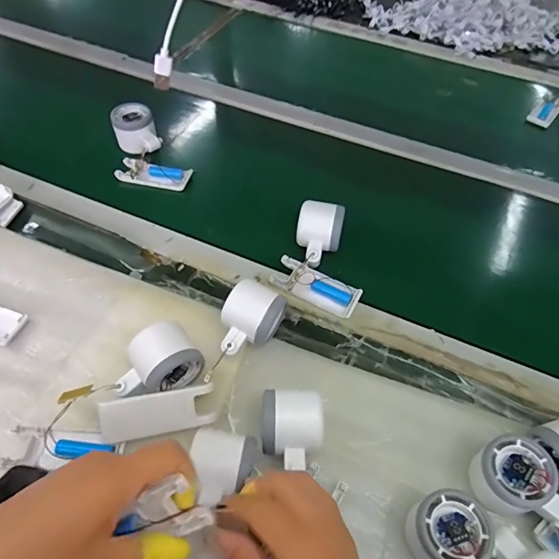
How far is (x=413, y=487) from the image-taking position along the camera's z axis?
1.241ft

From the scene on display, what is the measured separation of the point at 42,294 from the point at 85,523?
33.7cm

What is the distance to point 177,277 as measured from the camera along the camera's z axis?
0.533m

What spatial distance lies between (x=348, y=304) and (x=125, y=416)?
261 mm

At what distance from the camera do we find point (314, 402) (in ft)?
1.271

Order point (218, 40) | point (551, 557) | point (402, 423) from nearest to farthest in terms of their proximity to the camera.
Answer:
point (551, 557), point (402, 423), point (218, 40)

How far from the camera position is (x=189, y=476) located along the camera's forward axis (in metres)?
0.271

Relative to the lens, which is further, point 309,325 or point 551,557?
point 309,325

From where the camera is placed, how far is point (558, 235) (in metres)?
0.699

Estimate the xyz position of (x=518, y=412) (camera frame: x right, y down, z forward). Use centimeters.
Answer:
(24.3, 13.6, 42.9)

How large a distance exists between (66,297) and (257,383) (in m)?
0.243

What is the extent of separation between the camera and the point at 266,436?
14.94 inches

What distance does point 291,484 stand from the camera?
308 mm

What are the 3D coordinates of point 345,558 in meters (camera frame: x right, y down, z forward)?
(0.045, 0.189, 0.284)

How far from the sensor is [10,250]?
553mm

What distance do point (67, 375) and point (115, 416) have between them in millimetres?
84

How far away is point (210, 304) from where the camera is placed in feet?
1.688

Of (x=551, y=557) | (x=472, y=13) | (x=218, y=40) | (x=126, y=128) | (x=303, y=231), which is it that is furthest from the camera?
(x=218, y=40)

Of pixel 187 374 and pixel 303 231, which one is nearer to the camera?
pixel 187 374

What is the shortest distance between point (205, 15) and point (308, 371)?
38.06 inches

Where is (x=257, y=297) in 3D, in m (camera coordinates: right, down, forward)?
(-0.022, 0.019, 0.443)

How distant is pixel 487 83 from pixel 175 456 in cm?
88.3

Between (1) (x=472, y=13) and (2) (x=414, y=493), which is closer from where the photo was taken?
(2) (x=414, y=493)
